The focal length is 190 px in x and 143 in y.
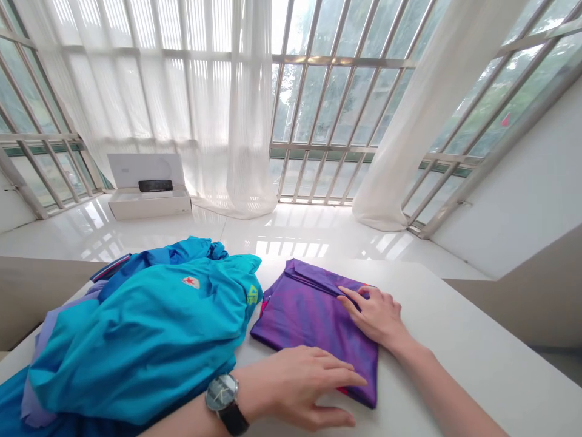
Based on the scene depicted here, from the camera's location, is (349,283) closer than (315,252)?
Yes

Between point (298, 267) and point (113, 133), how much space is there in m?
1.177

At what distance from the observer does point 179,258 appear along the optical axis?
1.326 ft

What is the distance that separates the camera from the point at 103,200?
104.5 centimetres

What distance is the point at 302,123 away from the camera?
95.5 centimetres

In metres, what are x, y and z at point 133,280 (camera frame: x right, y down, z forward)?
(-0.270, 0.143, 0.272)

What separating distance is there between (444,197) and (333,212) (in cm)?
50.3

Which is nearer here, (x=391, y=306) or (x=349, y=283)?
(x=391, y=306)

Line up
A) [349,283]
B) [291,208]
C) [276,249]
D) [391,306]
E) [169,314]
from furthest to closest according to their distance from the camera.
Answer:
[276,249] > [291,208] > [349,283] > [391,306] > [169,314]

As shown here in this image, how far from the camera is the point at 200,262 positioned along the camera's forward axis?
0.420 metres

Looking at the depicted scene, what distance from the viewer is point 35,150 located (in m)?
0.550

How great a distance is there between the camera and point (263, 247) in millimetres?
1465

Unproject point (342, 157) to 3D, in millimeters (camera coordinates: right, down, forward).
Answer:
(260, -433, 1100)

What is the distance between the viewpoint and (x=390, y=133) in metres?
0.970

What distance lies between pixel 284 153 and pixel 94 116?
94.9cm

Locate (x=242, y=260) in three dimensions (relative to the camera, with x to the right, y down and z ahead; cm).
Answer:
(-11.5, 13.0, 43.2)

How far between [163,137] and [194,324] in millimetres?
1054

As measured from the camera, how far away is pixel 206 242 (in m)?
0.497

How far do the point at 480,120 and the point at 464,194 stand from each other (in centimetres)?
33.5

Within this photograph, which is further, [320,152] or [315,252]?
[315,252]

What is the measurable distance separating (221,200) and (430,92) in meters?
1.043

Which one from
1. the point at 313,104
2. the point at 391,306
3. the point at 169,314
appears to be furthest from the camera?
the point at 313,104

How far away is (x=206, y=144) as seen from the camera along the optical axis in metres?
0.852
